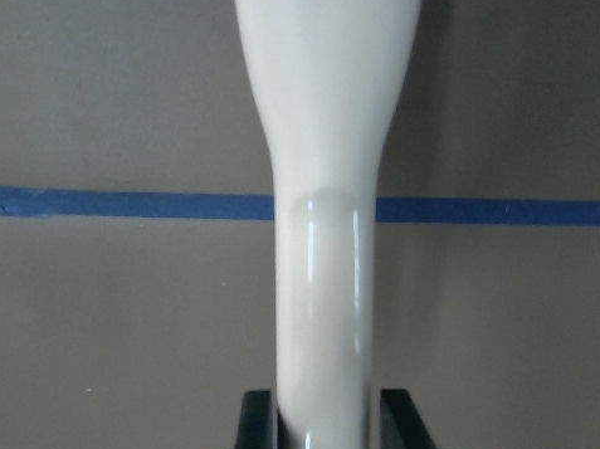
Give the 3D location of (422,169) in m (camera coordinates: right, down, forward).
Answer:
(0.040, -0.018, 0.190)

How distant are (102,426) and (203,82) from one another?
0.16m

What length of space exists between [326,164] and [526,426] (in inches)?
7.07

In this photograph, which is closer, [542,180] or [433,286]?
[542,180]

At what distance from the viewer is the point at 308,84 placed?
13.2cm

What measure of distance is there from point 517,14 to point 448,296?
0.10m

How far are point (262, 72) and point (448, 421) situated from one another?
0.593 ft

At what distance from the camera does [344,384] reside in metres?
0.14

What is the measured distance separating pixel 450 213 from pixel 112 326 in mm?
132

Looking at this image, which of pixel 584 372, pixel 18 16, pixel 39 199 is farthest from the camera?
pixel 584 372

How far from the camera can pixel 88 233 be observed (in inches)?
7.86

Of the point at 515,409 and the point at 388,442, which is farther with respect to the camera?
the point at 515,409

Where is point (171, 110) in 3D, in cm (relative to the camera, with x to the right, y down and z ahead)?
(-4.0, -3.5, 17.8)

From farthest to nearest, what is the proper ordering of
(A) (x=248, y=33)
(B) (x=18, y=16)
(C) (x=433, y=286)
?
(C) (x=433, y=286)
(B) (x=18, y=16)
(A) (x=248, y=33)

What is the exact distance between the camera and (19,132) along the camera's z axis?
18.0 cm

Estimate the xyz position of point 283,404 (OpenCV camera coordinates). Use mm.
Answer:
(-4, 46, 151)

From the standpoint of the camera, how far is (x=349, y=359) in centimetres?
14.4

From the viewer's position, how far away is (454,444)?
0.847ft

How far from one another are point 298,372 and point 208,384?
10.2 centimetres

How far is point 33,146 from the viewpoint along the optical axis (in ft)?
0.60

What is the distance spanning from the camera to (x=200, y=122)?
7.08 inches

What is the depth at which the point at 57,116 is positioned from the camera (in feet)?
0.58

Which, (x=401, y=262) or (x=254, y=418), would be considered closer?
(x=254, y=418)
